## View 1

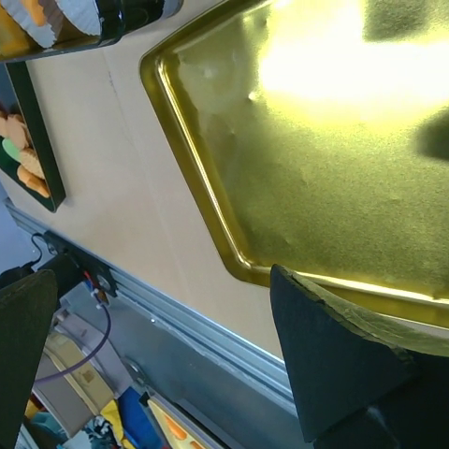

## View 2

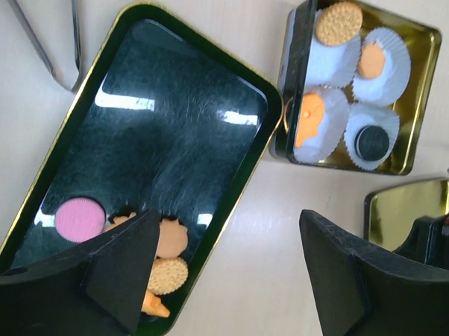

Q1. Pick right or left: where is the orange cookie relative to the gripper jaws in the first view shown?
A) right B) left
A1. B

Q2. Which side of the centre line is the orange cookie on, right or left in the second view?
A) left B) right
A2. B

